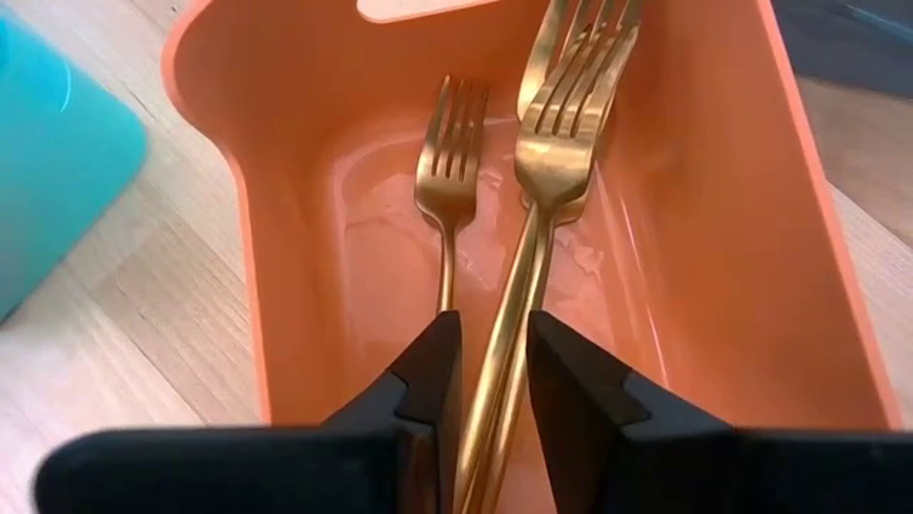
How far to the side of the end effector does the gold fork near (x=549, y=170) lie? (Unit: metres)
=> 0.016 m to the right
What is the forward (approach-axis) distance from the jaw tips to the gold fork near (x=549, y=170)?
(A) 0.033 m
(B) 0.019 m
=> A
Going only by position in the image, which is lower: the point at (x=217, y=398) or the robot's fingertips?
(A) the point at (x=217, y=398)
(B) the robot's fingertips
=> A
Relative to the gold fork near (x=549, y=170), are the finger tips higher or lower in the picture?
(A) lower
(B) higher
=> A
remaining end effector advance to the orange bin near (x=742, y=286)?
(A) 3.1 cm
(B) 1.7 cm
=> B
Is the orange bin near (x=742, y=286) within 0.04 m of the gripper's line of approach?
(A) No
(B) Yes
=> A
